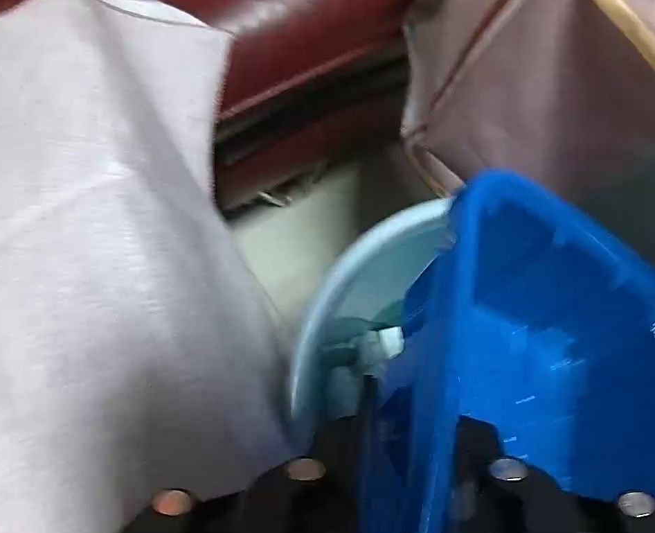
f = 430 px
From the camera, how far is the bin at (336,276), in cm? 22.1
how far past the tray at (550,359) is the spot at pixel (425,112), depth-wise
In cm, please. 17.2
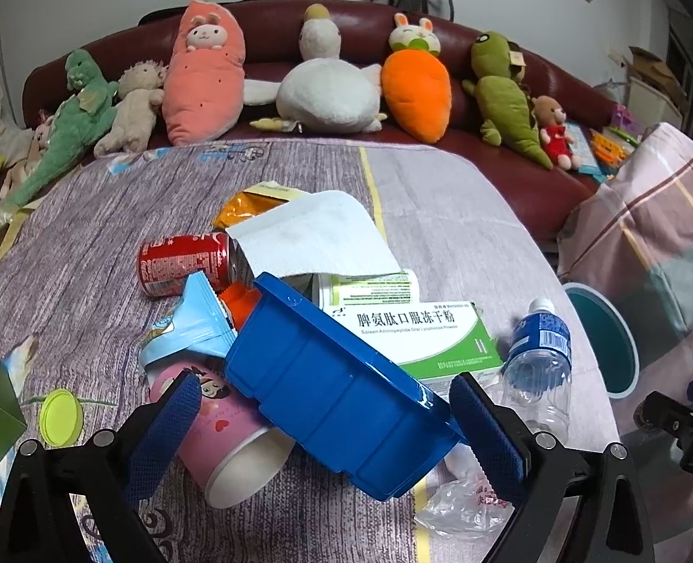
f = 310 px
From the camera, how far is the table at (108,227), in cm? 35.2
how far past the spot at pixel (562,351) is the spot at pixel (426,152), depth-wise
In cm, please. 36.3
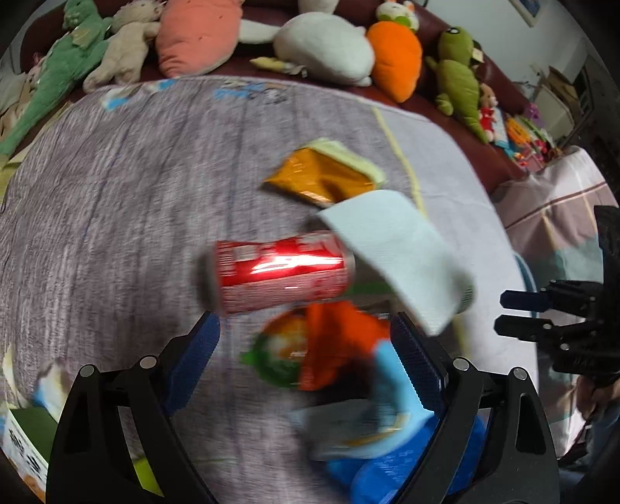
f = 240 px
From the camera, how far is the red can at (283,271), in cm? 14.9
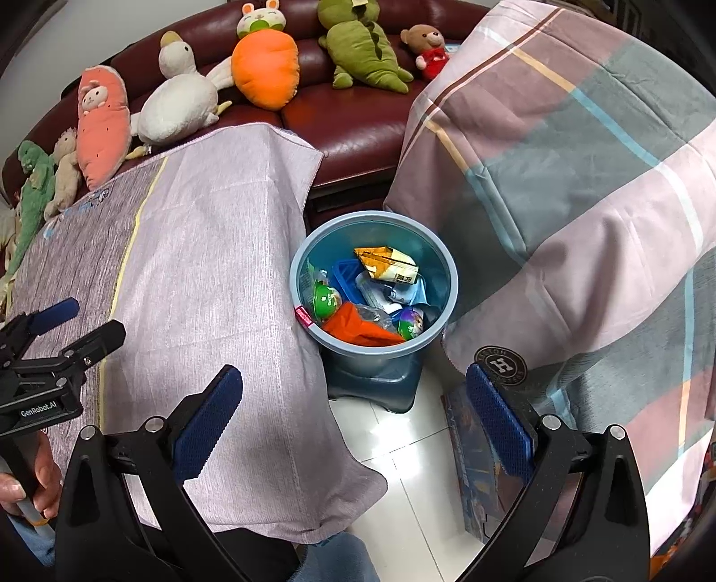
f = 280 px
From the camera, how far is the floor at (402,469), in cm? 58.8
